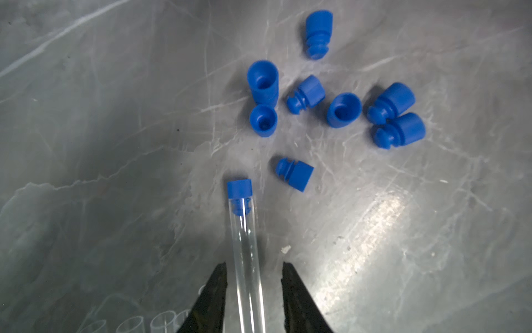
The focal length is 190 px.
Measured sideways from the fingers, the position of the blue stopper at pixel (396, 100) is 74mm to the right.
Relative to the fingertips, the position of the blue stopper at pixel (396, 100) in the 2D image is higher.
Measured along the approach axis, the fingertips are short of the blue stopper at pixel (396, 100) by 43mm.
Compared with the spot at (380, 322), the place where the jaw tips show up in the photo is higher.
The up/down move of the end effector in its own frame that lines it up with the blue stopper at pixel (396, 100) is 73mm up.
